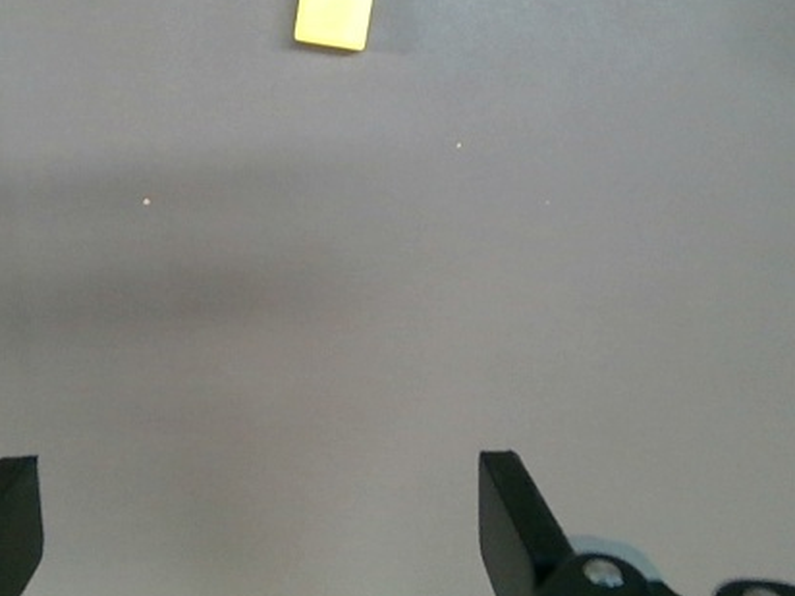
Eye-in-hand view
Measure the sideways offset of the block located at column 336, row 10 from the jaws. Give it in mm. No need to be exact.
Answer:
Should be 33 millimetres to the right.
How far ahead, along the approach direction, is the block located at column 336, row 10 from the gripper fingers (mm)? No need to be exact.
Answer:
Looks like 382 millimetres.
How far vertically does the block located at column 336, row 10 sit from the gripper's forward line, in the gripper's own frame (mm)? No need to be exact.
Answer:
147 millimetres up in the wrist view.
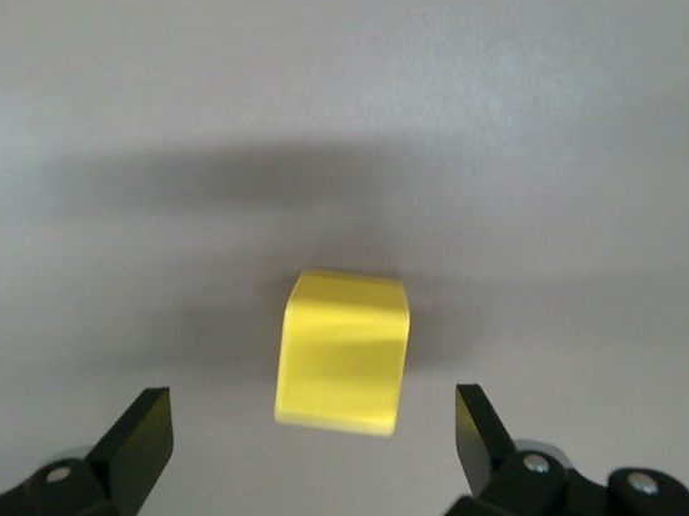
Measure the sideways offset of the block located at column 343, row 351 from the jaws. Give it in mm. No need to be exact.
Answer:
Should be 10 millimetres to the right.
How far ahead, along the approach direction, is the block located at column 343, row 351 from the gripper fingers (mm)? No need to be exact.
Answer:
Looks like 28 millimetres.
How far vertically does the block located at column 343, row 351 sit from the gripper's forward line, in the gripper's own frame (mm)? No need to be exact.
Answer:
4 millimetres up in the wrist view.
